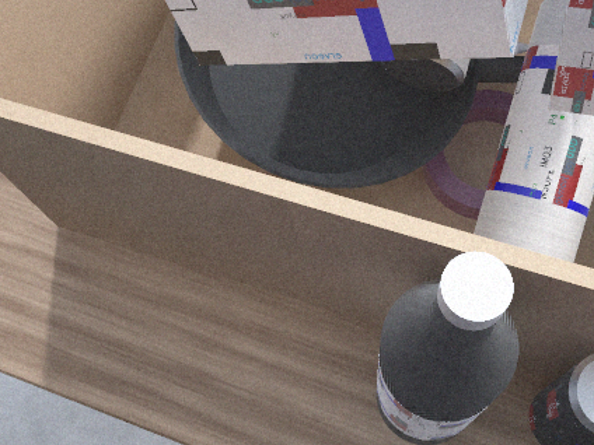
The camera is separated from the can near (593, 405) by 46.2 centimetres.
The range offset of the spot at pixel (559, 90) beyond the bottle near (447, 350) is 7.2 centimetres.
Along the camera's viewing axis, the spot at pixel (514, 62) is 63.1 centimetres out.
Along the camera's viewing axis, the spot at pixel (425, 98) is 66.2 centimetres out.
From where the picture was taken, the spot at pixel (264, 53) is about 49.1 centimetres away.
